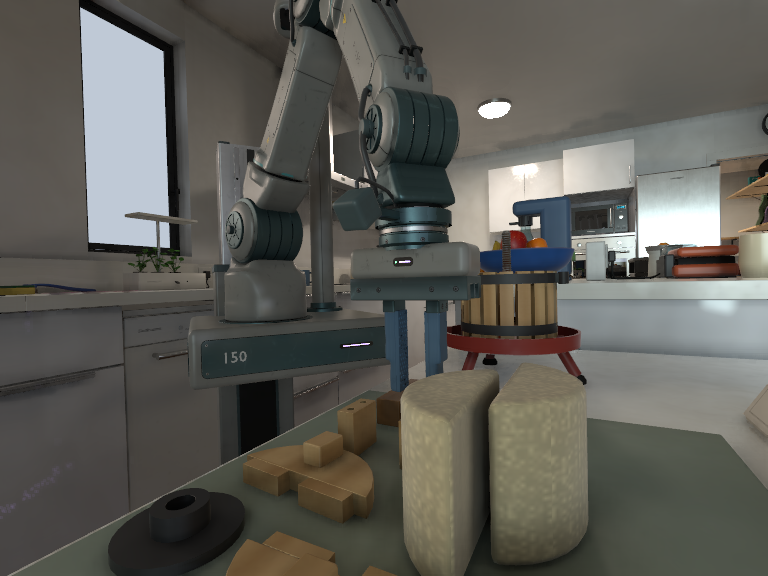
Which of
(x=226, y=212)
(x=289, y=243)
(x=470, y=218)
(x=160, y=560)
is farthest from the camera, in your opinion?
(x=470, y=218)

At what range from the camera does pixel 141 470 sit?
132.0 centimetres

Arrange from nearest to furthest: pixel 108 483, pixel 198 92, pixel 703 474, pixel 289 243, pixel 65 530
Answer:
1. pixel 703 474
2. pixel 289 243
3. pixel 65 530
4. pixel 108 483
5. pixel 198 92

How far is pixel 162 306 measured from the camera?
1486 millimetres

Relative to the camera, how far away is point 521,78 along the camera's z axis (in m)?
3.051

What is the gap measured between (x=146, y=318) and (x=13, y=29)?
4.203ft

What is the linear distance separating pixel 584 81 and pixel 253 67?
2556mm

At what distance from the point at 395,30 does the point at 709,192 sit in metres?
4.080

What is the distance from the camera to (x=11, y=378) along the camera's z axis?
1.014 metres

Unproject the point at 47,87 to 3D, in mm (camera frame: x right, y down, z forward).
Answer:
(-1388, -827, 1596)

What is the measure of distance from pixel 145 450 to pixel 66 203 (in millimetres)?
1108

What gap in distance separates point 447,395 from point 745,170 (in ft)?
26.819

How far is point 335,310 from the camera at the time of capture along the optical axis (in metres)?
0.874

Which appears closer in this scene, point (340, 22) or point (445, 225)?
point (445, 225)

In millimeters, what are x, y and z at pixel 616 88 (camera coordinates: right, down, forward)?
(1955, -1677, 3252)

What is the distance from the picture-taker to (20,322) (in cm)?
103.2

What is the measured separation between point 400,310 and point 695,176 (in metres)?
4.145

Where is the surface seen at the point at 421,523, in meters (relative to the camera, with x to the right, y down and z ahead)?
(0.020, 0.129, 0.211)

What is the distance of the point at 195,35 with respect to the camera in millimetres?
2207

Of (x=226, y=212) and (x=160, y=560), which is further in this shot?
(x=226, y=212)

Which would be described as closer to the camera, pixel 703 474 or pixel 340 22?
pixel 703 474

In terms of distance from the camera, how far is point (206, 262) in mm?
2250

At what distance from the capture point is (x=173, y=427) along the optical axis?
1.424 meters
